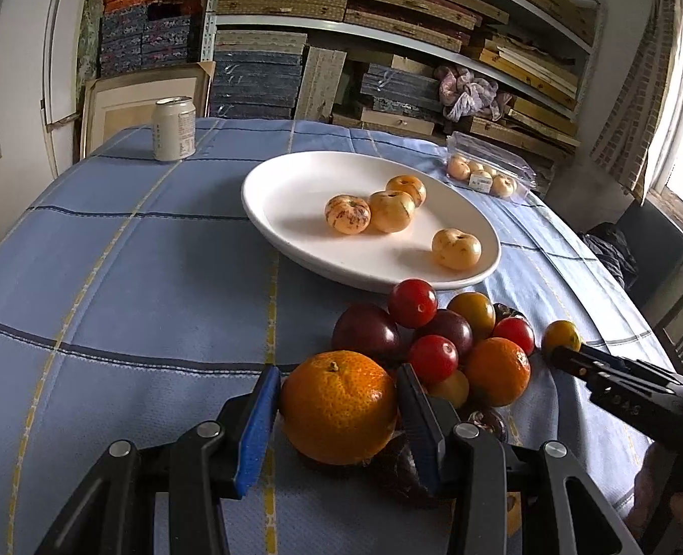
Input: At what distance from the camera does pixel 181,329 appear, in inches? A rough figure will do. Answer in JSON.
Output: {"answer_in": 7}
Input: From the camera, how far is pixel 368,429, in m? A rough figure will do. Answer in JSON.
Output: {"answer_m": 0.09}
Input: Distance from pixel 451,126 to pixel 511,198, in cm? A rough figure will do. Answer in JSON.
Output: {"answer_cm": 99}
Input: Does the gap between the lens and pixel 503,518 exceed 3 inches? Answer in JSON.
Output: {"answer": false}
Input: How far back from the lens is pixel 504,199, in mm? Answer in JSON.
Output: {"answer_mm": 500}
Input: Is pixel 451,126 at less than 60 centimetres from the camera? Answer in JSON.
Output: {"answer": false}
